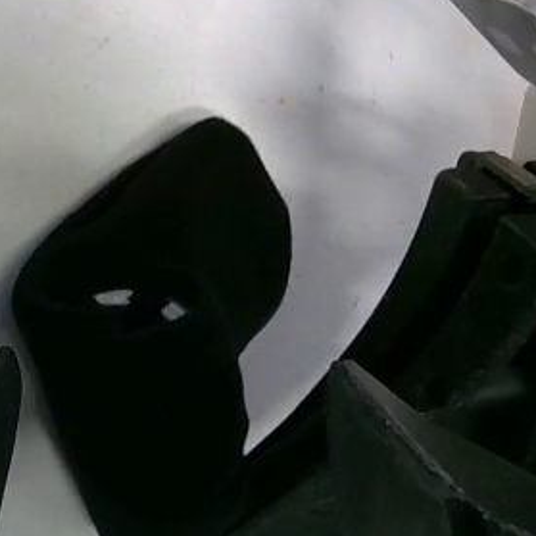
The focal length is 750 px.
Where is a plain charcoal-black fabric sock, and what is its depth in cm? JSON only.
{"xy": [141, 300], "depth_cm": 17.8}
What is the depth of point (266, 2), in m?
0.22
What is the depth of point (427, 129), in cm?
31.5
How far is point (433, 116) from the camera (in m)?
0.32
